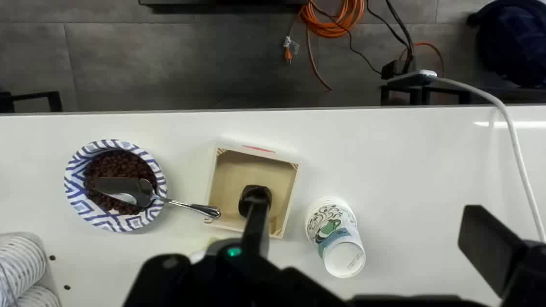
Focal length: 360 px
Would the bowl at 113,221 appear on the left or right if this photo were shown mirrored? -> Right
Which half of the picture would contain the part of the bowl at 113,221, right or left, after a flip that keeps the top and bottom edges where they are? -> Right
